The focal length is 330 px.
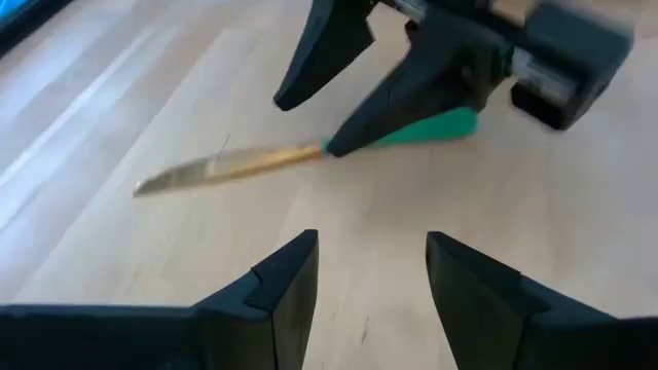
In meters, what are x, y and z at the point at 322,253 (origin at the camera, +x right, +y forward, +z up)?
(-0.005, 0.185, -0.036)

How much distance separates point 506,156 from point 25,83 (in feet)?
1.434

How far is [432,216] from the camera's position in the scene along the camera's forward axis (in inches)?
7.42

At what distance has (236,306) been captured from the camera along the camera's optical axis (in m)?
0.060

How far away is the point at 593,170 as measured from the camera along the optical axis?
0.623 ft

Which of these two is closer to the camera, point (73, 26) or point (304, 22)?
point (304, 22)

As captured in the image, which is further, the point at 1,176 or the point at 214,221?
the point at 1,176

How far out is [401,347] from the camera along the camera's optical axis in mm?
154

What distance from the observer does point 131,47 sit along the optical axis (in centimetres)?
33.7

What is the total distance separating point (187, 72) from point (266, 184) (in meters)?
0.157

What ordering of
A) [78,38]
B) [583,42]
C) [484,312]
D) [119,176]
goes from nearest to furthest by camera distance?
[484,312], [583,42], [119,176], [78,38]

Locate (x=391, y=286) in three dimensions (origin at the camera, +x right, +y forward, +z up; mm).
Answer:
(30, 170, -50)

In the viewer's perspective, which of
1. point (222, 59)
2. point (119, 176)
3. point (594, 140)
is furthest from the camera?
point (222, 59)

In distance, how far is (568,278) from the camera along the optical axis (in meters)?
0.161

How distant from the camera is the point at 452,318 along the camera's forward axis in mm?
85

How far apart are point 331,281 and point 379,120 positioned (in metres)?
0.086

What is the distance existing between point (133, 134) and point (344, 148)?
19.2 cm

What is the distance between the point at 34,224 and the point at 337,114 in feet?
0.731

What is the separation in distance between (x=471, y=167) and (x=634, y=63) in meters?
0.149

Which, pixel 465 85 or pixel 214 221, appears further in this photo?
pixel 214 221

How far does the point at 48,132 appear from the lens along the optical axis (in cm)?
27.9

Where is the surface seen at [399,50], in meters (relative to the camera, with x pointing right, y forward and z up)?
(0.055, 0.273, 0.113)

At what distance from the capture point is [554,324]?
52mm
